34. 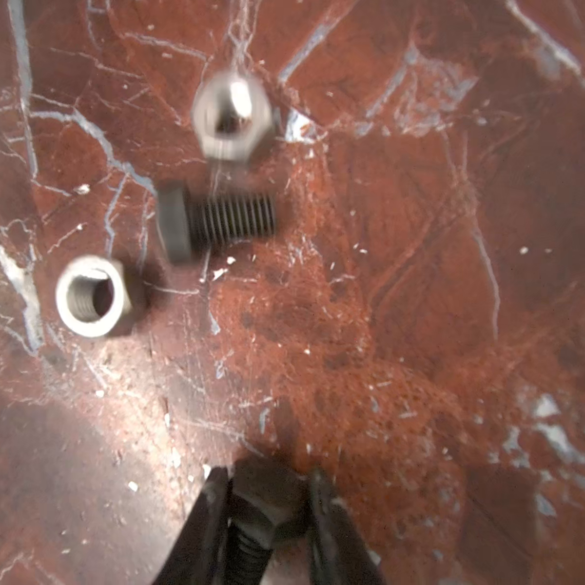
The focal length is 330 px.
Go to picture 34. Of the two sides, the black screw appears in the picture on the left.
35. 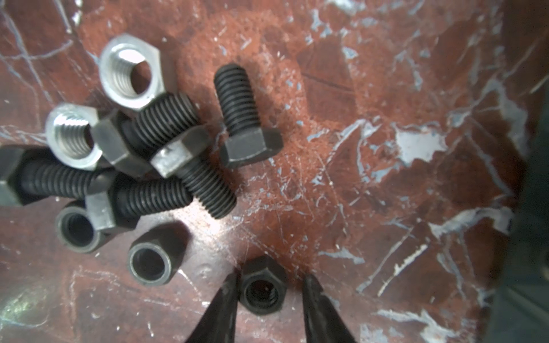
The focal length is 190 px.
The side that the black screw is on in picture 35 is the left.
